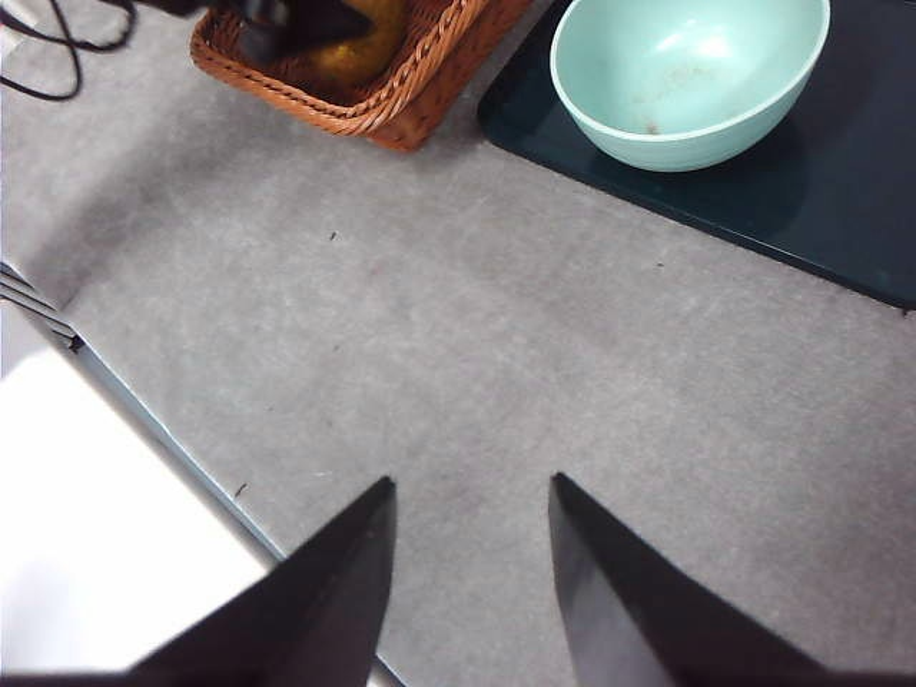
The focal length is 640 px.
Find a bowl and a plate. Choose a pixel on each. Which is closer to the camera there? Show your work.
Bowl: at (687, 73), depth ≈ 34.8 cm
Plate: at (859, 188), depth ≈ 29.5 cm
Comparison: 29.5 < 34.8
Closer to the camera: plate
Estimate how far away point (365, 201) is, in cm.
40.0
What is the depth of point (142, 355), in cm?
41.3
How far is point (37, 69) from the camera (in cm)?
60.3
